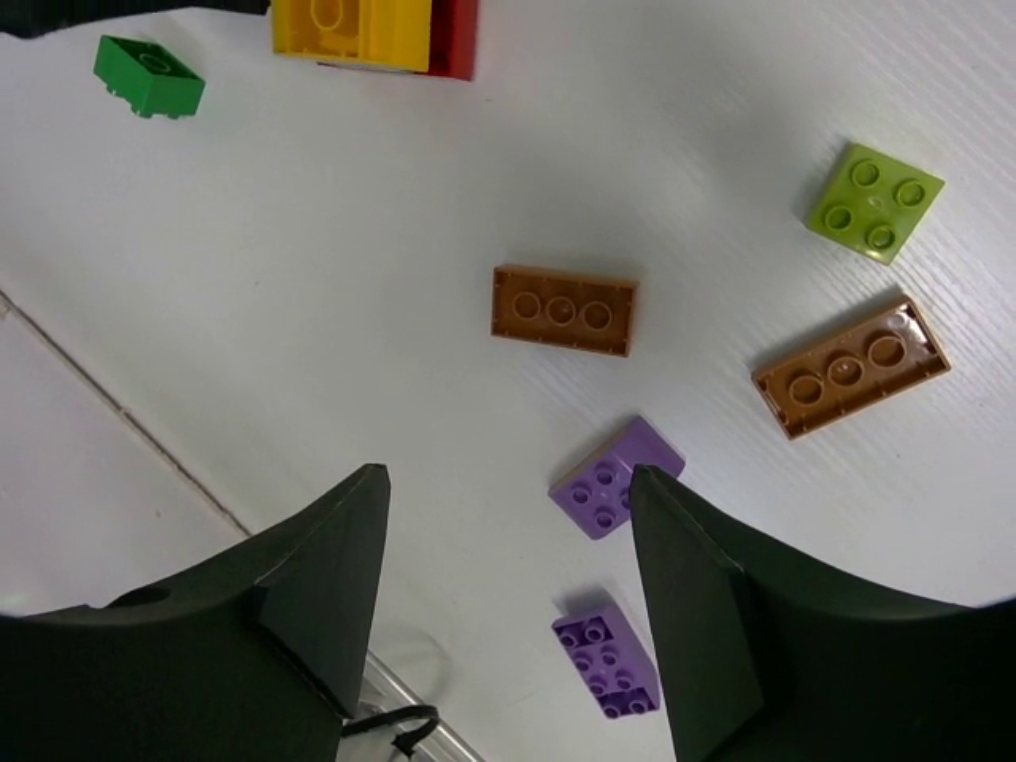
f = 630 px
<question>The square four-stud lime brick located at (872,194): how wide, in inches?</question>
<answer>1.3 in</answer>
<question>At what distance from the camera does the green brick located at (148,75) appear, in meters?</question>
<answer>0.280 m</answer>
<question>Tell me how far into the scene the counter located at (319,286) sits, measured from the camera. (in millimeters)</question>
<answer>323 mm</answer>
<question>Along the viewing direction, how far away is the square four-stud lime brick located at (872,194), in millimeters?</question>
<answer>214 mm</answer>
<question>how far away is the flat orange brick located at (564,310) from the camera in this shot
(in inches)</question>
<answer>10.9 in</answer>
